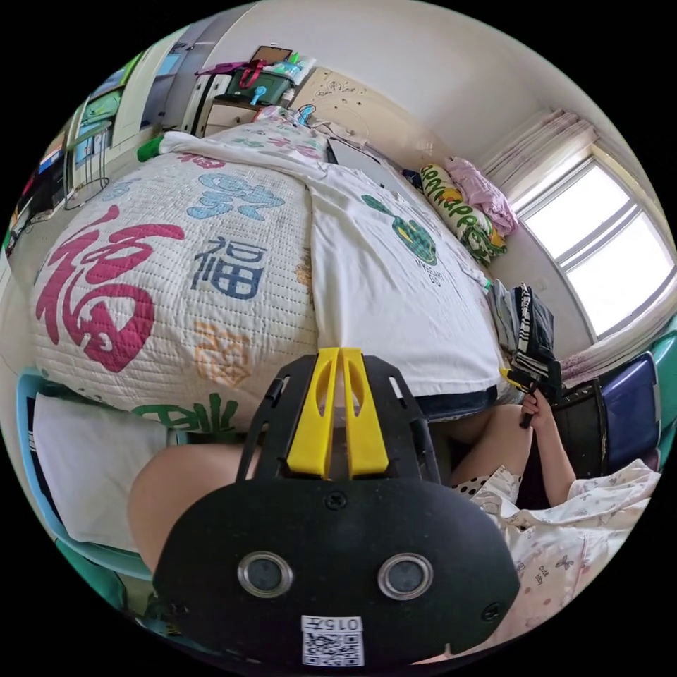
Report the depth value at the spot at (268, 356).
22.4 centimeters
The spot at (472, 222) is how far from the camera?
125.7 centimeters
Give me the range from the camera to the spot at (435, 386).
33.0 centimeters
By how much does the camera's distance to the spot at (482, 313) exceed its distance to the spot at (393, 354)?
43.7 centimeters
Please report the distance between the lens and the spot at (224, 194).
26.6 centimeters
The spot at (224, 216) — depth?
24.8 centimeters
Between the spot at (393, 354) and the spot at (224, 194), how far is it?
41.7 centimeters
Estimate, in the real 3D scene, the distance from the spot at (435, 386) to the spot at (482, 313).
63.9 centimeters
